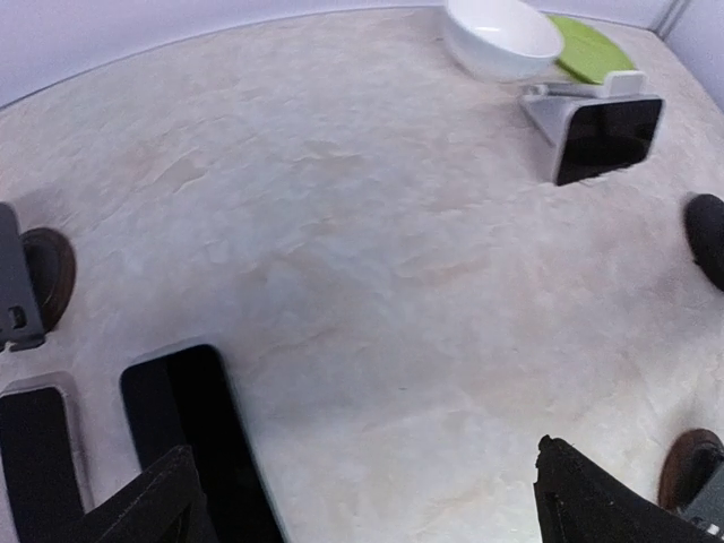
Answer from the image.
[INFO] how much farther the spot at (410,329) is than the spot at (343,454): 33 millimetres
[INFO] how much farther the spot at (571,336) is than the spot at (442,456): 38 millimetres
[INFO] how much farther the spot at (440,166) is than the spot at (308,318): 57 millimetres
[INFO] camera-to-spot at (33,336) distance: 200 millimetres
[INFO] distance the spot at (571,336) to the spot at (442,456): 125 millimetres
